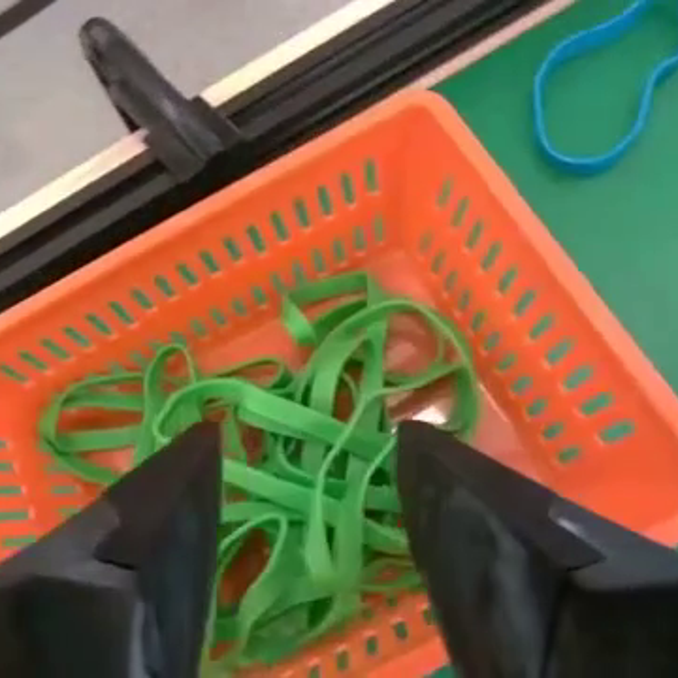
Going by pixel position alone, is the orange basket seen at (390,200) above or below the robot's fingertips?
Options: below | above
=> above
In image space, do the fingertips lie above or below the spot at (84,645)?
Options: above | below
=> above
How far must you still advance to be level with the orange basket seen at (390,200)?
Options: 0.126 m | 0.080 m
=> 0.080 m
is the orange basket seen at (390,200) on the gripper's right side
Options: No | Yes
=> Yes
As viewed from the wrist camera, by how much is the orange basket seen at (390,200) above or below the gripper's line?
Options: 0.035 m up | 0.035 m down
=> 0.035 m up
